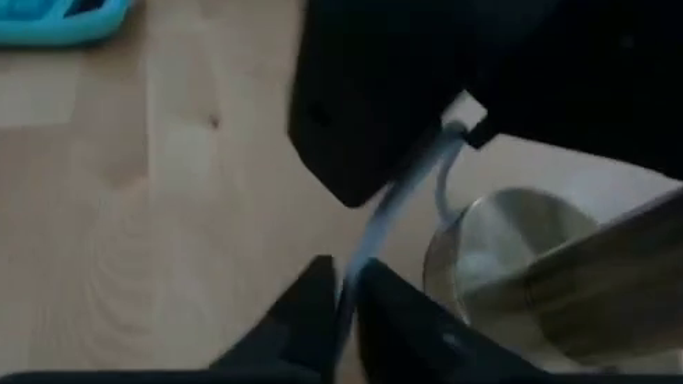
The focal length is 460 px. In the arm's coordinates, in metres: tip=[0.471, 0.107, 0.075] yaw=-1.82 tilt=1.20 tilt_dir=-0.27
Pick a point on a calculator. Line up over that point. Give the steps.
Calculator: at (6, 0)
Where the gripper would land: (347, 278)
Error right in the picture ≈ -0.206 m
Error up in the picture ≈ 0.241 m
Picture right, in the arm's axes = (cos(yaw), sin(yaw)) = (cos(-1.82), sin(-1.82)) = (-0.247, -0.969)
Picture up, in the arm's axes = (-sin(yaw), cos(yaw)) = (0.969, -0.247)
Move = error right × picture right + error up × picture up = -0.206 × (-0.247, -0.969) + 0.241 × (0.969, -0.247) = (0.284, 0.140) m
Target = tip + move = (0.471, 0.107) + (0.284, 0.140) = (0.755, 0.247) m
Distance to move = √(0.284² + 0.140²) = 0.317 m
Already lined up (within 0.02 m)? 0.317 ≥ 0.02, so no
